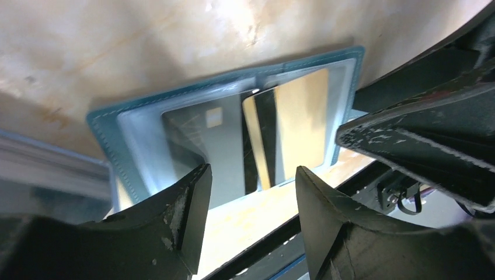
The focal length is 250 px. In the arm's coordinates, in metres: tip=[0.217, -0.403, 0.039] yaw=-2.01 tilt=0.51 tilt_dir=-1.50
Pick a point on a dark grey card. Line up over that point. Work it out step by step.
Dark grey card: at (216, 146)
Going straight down, the gripper lands at: (239, 154)
Offset right in the image ≈ -0.015 m
Offset up in the image ≈ 0.011 m
Image right, in the arm's axes = (cos(yaw), sin(yaw)) = (cos(-2.01), sin(-2.01)) = (-0.425, -0.905)
Image up, in the arm's axes = (-sin(yaw), cos(yaw)) = (0.905, -0.425)
Move = offset right · image right + offset up · image up = -0.015 · (-0.425, -0.905) + 0.011 · (0.905, -0.425) = (0.016, 0.009) m
Goal = tip + move = (0.217, -0.403) + (0.016, 0.009) = (0.233, -0.394) m
Length of the move = √(0.016² + 0.009²) = 0.018 m
Lined up before moving (within 0.02 m)? 0.018 < 0.02, so yes
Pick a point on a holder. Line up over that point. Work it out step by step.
Holder: at (117, 125)
Going straight down, the gripper lands at: (239, 154)
Offset right in the image ≈ -0.063 m
Offset up in the image ≈ 0.037 m
Image right, in the arm's axes = (cos(yaw), sin(yaw)) = (cos(-2.01), sin(-2.01)) = (-0.425, -0.905)
Image up, in the arm's axes = (-sin(yaw), cos(yaw)) = (0.905, -0.425)
Move = offset right · image right + offset up · image up = -0.063 · (-0.425, -0.905) + 0.037 · (0.905, -0.425) = (0.060, 0.041) m
Goal = tip + move = (0.217, -0.403) + (0.060, 0.041) = (0.277, -0.362) m
Length of the move = √(0.060² + 0.041²) = 0.073 m
Lined up before moving (within 0.02 m)? 0.073 ≥ 0.02, so no
